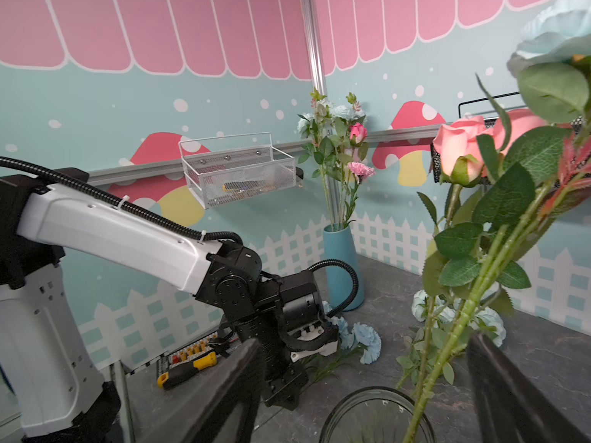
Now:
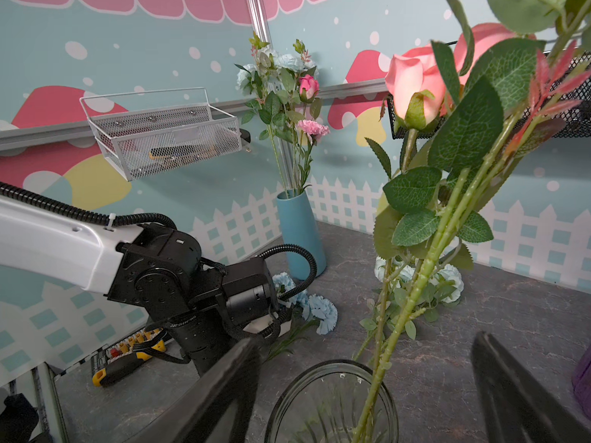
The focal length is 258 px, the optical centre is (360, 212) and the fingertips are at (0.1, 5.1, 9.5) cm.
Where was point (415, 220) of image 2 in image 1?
[459, 264]
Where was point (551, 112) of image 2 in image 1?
[577, 185]
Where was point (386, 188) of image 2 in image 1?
[436, 238]
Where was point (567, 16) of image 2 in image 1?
[587, 114]
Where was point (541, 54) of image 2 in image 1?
[568, 139]
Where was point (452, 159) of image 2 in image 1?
[492, 217]
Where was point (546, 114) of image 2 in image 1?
[573, 187]
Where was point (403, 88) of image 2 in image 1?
[450, 151]
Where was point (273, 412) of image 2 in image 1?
[324, 427]
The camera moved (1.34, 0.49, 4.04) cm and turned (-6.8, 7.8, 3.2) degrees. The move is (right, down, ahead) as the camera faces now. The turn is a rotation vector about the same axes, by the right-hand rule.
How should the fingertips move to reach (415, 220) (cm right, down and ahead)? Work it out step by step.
Match in image 1: (459, 264)
Lens distortion: small
Corrected for the turn = (459, 264) rotated by (6.8, -7.8, -3.2) degrees = (421, 227)
Disparity in y = 227 - 220 = 7 px, too small to triangulate
Estimated depth ≈ 15.8 cm
Right of the camera = (x - centre x) * depth / focal length = (415 - 360) * 15.8 / 258 = 3.4 cm
Down from the camera = (y - centre y) * depth / focal length = (220 - 212) * 15.8 / 258 = 0.5 cm
Offset = (right, down, depth) - fingertips = (3.4, 0.5, 15.8) - (0.1, 5.1, 9.5) = (3.3, -4.6, 6.3) cm
Would the fingertips close on that exact spot? no
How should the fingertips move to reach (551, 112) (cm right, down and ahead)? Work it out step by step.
Match in image 1: (577, 185)
Lens distortion: small, but non-square pixels can throw off triangulation
Estimated depth ≈ 12.6 cm
Right of the camera ≈ 9.3 cm
Down from the camera ≈ -4.6 cm
Offset = (right, down, depth) - fingertips = (9.3, -4.6, 12.6) - (0.1, 5.1, 9.5) = (9.2, -9.7, 3.1) cm
Would the fingertips close on that exact spot? no
